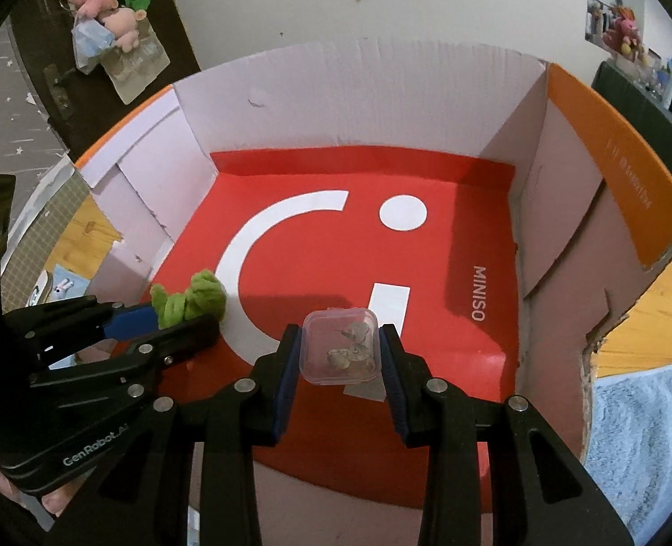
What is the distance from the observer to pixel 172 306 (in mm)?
135

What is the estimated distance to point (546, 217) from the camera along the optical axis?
11.7 cm

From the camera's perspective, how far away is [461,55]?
0.11 meters

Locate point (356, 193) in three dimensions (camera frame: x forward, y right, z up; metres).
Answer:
(0.198, 0.015, 0.059)

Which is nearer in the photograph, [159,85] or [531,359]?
[531,359]

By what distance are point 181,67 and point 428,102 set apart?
60.21 inches

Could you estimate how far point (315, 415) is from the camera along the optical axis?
0.12 metres

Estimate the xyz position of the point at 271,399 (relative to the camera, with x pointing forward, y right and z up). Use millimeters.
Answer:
(76, -19, -38)

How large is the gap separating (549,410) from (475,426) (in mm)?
61

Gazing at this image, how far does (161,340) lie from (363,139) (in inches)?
6.99

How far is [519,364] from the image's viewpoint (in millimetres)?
114

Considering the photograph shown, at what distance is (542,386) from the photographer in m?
0.09

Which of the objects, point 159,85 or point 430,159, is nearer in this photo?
point 430,159

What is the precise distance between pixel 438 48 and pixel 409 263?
0.430ft

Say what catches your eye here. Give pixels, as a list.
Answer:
- pale blue cloth [644,424]
- small clear case [341,348]

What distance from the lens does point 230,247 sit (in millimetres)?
193

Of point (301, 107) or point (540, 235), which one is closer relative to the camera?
point (540, 235)

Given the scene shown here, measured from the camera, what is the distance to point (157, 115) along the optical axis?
0.528ft
